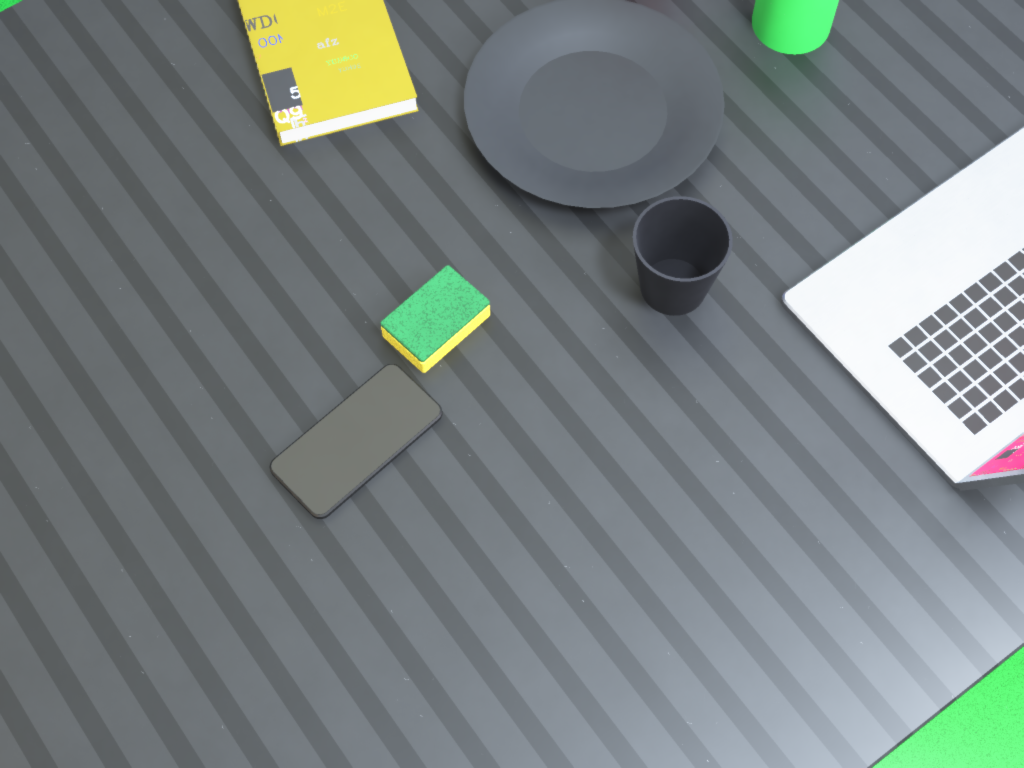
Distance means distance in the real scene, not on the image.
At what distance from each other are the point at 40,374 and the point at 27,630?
241 mm

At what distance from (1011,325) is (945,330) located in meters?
0.06

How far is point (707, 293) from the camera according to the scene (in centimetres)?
137.9

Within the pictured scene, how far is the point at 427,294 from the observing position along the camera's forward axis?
134.8cm

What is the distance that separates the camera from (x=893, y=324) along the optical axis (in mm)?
1351

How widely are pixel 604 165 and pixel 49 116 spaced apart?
55.3 centimetres

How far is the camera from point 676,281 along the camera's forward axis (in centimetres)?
128.8

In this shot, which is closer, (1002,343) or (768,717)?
(768,717)

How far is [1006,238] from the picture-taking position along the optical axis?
1391 mm

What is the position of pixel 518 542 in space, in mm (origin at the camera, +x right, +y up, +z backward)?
(6, -136, -1271)

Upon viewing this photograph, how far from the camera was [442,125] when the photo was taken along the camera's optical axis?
146.4 centimetres

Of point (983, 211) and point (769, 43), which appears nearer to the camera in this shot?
point (983, 211)

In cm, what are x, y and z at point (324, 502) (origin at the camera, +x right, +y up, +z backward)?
(-16.2, -10.2, -127.8)

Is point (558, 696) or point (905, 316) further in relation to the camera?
point (905, 316)

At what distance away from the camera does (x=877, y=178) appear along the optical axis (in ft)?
4.71

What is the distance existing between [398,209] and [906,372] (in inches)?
19.62

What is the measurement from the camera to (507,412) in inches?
52.17
